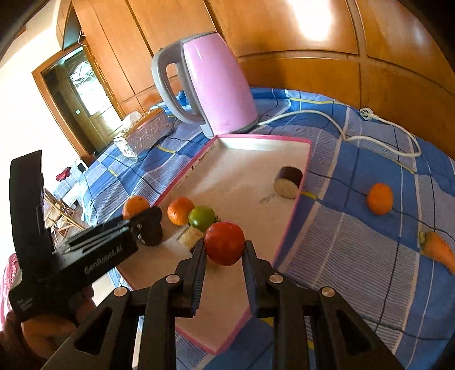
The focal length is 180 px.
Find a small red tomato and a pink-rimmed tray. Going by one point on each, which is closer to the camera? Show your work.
Small red tomato: pixel (225, 238), depth ≈ 10.7 cm
Pink-rimmed tray: pixel (231, 175), depth ≈ 28.1 cm
Depths: 10.7 < 28.1
Closer to the camera: small red tomato
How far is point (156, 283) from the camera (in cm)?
7.1
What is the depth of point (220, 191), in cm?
26.5
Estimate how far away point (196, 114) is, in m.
0.337
